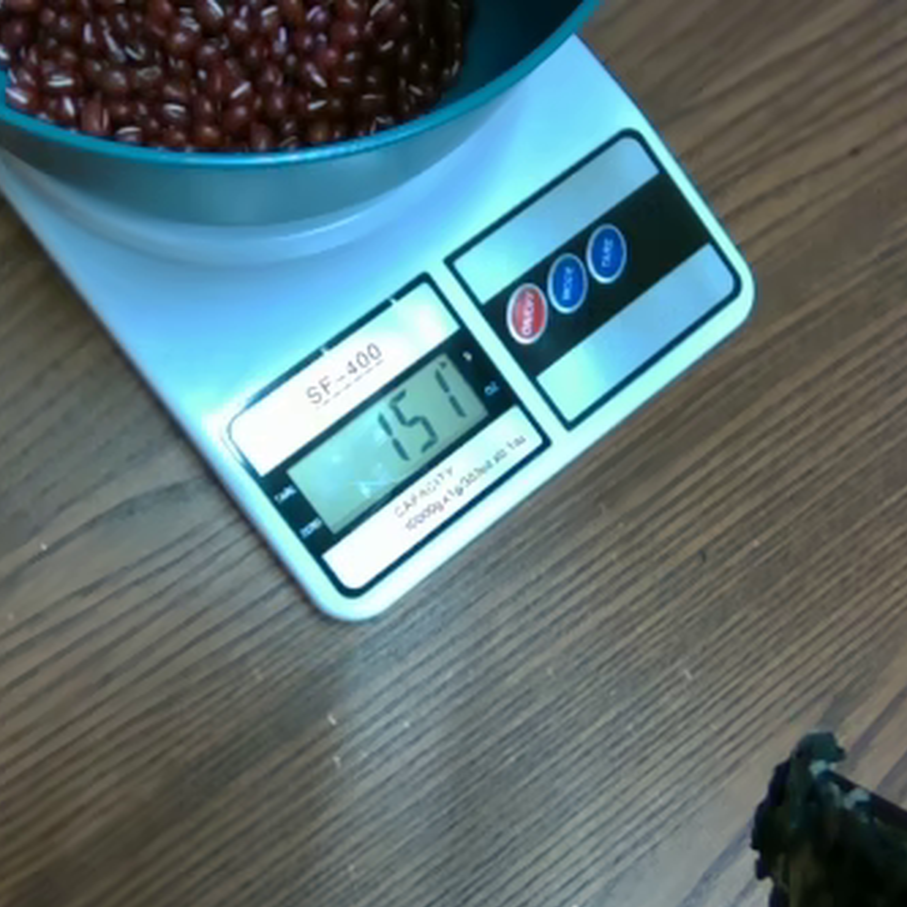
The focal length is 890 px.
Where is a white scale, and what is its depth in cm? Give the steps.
Pixel: (393, 352)
Edge pixels: (153, 387), (591, 55)
Span in the image = sqrt((591 - 153)^2 + (387 - 55)^2) = 550 px
Actual span: about 15.1 cm
Depth = focal length * actual span / span in the image = 890 * 15.1 / 550 = 24.4 cm
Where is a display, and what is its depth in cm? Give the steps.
Pixel: (418, 420)
Edge pixels: (308, 503), (466, 382)
Span in the image = sqrt((466 - 308)^2 + (503 - 382)^2) = 199 px
Actual span: about 5.2 cm
Depth = focal length * actual span / span in the image = 890 * 5.2 / 199 = 23.3 cm
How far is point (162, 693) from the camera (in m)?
0.227
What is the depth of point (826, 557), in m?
0.251
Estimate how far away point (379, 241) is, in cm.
22.9
